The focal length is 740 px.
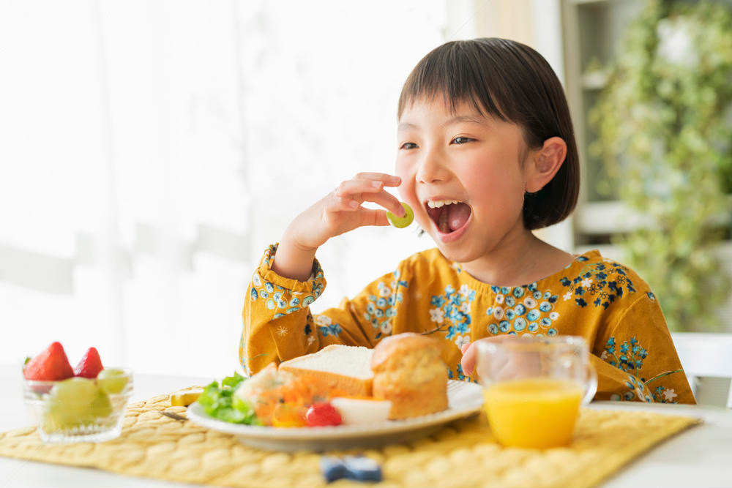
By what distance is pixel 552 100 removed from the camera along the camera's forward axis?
1.28 metres

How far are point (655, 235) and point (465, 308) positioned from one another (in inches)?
93.9

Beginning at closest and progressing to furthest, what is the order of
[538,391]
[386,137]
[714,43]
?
[538,391] → [386,137] → [714,43]

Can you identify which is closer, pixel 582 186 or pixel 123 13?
pixel 123 13

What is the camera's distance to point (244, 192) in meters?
2.10

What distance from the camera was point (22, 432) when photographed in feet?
2.68

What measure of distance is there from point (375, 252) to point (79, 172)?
1.05 m

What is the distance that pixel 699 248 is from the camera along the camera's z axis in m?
3.33

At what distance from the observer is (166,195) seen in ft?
6.37

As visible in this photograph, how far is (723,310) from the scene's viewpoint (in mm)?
3346

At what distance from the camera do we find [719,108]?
3.29 meters

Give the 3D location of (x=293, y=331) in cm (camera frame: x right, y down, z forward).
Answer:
(-12, 14, 118)

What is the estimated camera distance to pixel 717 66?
321 cm

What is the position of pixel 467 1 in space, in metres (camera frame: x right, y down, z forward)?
(0.31, -0.74, 2.26)

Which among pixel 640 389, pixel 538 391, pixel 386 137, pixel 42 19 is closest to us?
pixel 538 391

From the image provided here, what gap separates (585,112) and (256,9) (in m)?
1.95

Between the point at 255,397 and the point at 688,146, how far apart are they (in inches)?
119

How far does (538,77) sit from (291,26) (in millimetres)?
1226

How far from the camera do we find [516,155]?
1.23 m

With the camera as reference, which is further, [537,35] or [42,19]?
[537,35]

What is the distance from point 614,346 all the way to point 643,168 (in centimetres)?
251

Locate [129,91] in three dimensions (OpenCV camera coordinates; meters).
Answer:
(-0.59, -0.38, 1.85)

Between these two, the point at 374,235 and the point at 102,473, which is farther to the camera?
the point at 374,235
